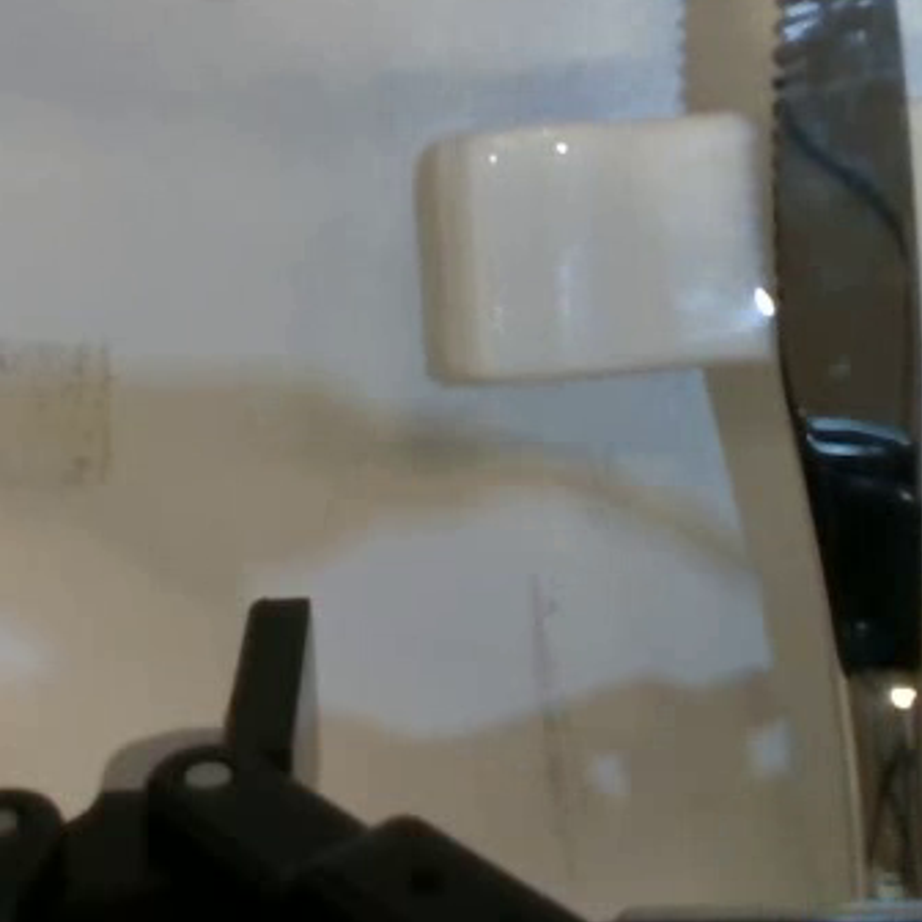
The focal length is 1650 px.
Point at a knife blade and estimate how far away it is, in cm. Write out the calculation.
Location: (841, 133)
Endpoints: (777, 302), (916, 294)
Apparent size = sqrt((916 - 777)^2 + (302 - 294)^2) = 139 px
Actual size ≈ 1.7 cm
Distance = focal length * actual size / apparent size = 1650 * 1.7 / 139 = 20.2 cm
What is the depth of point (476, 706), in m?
0.226
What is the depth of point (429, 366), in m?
0.222
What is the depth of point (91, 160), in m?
0.221
